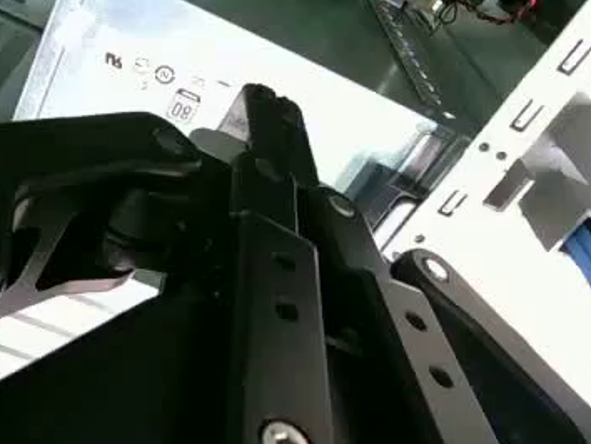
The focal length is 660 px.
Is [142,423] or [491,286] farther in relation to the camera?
[491,286]

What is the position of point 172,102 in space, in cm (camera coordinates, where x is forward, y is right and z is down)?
(21.7, -4.1, -4.0)

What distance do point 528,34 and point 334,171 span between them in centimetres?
7.6

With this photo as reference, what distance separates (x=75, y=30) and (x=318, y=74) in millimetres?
79

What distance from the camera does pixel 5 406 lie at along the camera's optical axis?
2.50 inches

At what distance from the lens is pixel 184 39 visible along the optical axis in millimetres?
204

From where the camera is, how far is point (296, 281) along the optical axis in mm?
90

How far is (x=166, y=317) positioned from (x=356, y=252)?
37 mm

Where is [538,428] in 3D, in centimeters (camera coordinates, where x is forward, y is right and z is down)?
(9.7, 3.3, 2.8)

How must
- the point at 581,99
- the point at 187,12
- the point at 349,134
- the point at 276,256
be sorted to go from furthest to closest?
the point at 581,99
the point at 349,134
the point at 187,12
the point at 276,256

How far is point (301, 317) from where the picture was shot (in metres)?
0.084

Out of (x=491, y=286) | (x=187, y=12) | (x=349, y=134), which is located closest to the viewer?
(x=187, y=12)

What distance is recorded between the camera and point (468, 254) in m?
0.474

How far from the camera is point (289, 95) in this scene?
21.9cm

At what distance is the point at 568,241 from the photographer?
414 millimetres

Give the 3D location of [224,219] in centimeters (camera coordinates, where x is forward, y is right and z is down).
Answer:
(10.5, -1.1, 0.0)

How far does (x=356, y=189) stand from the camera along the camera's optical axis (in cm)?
24.1

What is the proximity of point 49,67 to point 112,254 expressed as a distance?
4.75 inches

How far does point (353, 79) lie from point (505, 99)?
4.7 centimetres

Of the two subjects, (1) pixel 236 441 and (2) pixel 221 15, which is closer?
(1) pixel 236 441

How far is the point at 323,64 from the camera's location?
216mm

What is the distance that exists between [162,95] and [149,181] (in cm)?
11.8

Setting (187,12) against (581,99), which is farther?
(581,99)
